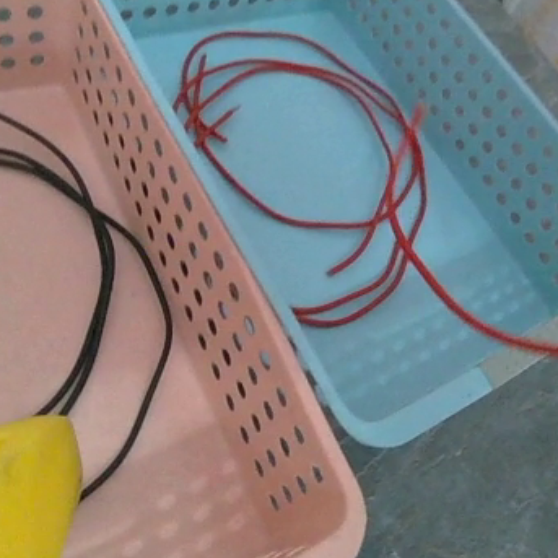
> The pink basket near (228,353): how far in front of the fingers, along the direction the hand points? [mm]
143
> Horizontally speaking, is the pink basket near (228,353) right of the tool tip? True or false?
false
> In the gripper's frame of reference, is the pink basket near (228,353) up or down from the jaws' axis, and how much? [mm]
98 down
